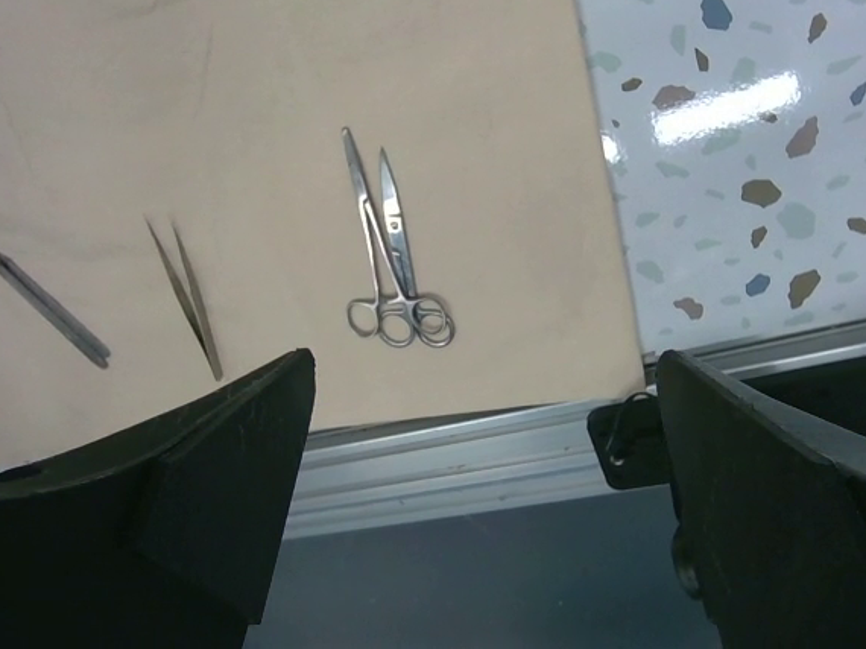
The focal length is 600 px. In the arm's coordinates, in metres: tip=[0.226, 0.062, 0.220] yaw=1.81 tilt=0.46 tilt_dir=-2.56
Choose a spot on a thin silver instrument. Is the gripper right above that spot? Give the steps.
Thin silver instrument: at (55, 313)
Going straight down, the gripper lands at: (550, 166)
Gap right in the image ~ -0.368 m
Gap up in the image ~ -0.123 m
Image right, in the arm's axes = (cos(yaw), sin(yaw)) = (cos(1.81), sin(1.81)) = (-0.237, 0.972)
Image up, in the arm's axes = (-sin(yaw), cos(yaw)) = (-0.972, -0.237)
Move = gap right * image right + gap up * image up = -0.368 * (-0.237, 0.972) + (-0.123) * (-0.972, -0.237) = (0.207, -0.329) m
New position = tip + move = (0.226, 0.062) + (0.207, -0.329) = (0.433, -0.267) m
Length of the move = sqrt(0.207**2 + (-0.329)**2) = 0.389 m
Lined up (within 0.02 m)? 0.389 >= 0.02, so no
